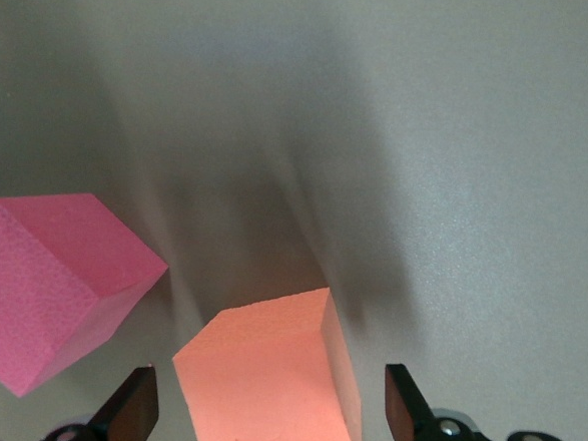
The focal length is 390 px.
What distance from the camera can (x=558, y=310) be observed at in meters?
0.175

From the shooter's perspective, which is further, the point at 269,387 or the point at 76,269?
the point at 76,269

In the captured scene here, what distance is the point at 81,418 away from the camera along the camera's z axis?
21.9 cm

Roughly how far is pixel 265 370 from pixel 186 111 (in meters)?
0.131

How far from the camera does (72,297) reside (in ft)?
0.491

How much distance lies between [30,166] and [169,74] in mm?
95

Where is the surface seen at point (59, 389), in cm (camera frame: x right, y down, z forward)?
(-13.7, 9.9, 22.4)

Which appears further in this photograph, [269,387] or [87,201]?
[87,201]

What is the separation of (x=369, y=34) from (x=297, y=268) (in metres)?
0.114

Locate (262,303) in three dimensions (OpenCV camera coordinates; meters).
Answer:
(-0.016, 0.042, 0.195)

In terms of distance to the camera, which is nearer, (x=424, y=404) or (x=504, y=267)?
(x=424, y=404)

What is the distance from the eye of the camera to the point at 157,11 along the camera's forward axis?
19.2cm

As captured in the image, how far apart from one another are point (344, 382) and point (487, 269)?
0.086 metres

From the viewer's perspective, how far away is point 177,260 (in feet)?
0.671

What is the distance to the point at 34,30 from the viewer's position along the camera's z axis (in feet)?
0.667

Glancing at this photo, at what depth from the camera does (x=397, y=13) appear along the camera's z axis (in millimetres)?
174

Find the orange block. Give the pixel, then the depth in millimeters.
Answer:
(270, 389), 129 millimeters

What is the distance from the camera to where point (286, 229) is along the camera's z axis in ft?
0.631
